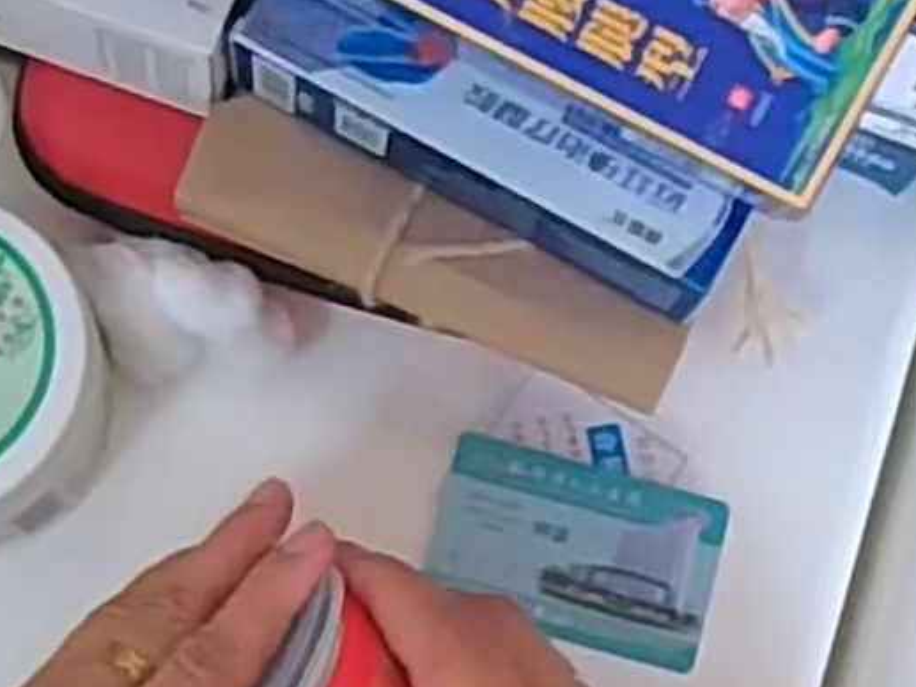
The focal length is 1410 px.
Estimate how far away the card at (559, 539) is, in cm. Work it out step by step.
Edge pixels: (435, 510), (713, 590)
Actual span: about 8.8 cm
Span in pixels = sqrt((713 - 435)^2 + (590 - 510)^2) = 289 px
Distance from the camera = focal length * actual span / span in pixels = 1410 * 8.8 / 289 = 42.9 cm
